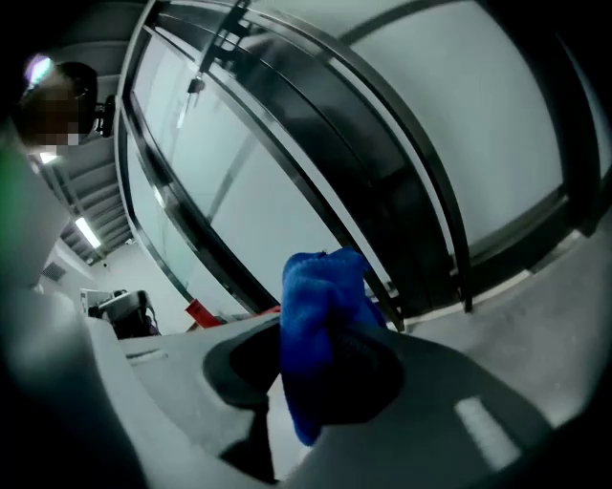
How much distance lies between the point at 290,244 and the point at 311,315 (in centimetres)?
45.4

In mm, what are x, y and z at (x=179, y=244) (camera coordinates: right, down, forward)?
(-1150, 13, 1050)

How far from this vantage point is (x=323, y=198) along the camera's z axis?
0.318m

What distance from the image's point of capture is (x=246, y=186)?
0.467 meters

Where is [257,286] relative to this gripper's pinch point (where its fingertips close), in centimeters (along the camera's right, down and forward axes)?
(-26.1, 17.8, 63.7)

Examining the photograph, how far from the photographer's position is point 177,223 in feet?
2.081

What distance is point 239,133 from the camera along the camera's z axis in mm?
371

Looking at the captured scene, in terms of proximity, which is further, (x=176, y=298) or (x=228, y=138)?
(x=176, y=298)

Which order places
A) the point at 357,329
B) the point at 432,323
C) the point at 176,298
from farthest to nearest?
1. the point at 176,298
2. the point at 432,323
3. the point at 357,329

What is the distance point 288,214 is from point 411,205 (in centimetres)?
35.8

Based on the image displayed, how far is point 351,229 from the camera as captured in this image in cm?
40.2

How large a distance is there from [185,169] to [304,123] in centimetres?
64.7

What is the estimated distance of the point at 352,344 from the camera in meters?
0.067

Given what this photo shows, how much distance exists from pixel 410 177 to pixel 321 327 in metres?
0.373

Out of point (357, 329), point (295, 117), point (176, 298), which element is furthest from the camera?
point (176, 298)

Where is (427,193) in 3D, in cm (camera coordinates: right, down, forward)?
(29.7, -12.4, 28.4)

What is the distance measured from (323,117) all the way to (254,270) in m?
0.683

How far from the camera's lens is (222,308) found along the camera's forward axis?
4.667 feet

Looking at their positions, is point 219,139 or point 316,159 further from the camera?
point 219,139

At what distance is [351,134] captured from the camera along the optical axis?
28.1cm

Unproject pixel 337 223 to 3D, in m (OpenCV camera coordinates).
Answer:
(0.068, -0.044, 0.321)

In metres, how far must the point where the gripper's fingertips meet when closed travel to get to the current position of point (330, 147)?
0.361

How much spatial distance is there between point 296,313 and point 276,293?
0.713 metres

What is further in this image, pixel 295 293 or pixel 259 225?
pixel 259 225

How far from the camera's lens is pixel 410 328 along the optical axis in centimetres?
44.1

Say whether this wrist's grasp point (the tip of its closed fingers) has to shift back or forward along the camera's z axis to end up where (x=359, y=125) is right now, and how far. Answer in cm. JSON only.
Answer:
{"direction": "forward", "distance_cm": 15.8}

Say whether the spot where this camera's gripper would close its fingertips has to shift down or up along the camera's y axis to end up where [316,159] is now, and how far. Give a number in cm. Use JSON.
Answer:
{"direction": "up", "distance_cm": 26.8}
